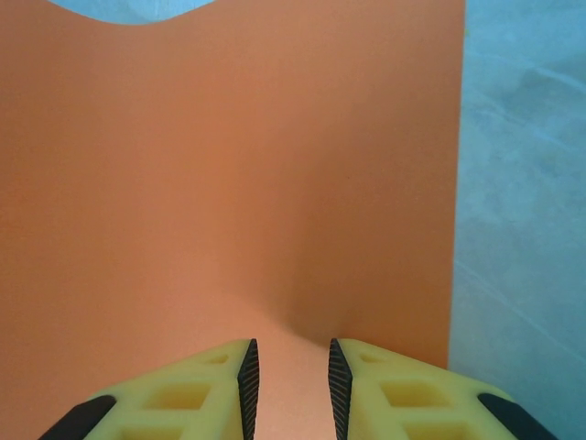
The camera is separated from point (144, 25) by 11.1 centimeters.
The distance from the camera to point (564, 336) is 6.3 centimeters.
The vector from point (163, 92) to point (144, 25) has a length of 2.2 centimeters.
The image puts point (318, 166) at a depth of 8.5 centimeters.
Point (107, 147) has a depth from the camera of 13.7 centimeters.
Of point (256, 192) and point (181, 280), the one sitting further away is point (181, 280).
